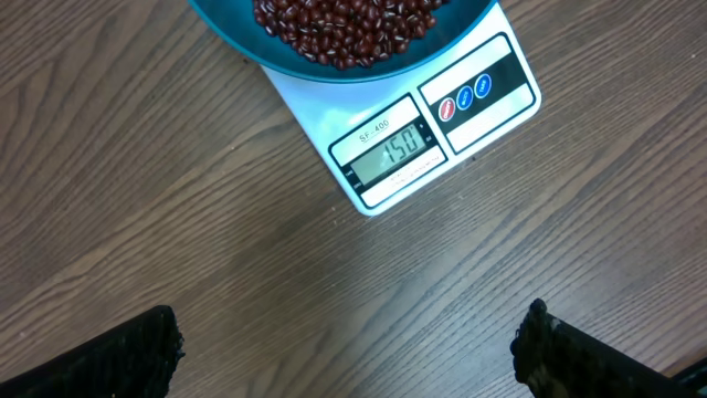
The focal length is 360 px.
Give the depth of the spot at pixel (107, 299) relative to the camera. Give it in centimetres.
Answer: 28.7 cm
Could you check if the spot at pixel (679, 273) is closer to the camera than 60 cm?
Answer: Yes
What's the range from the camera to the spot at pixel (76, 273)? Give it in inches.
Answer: 11.2 in
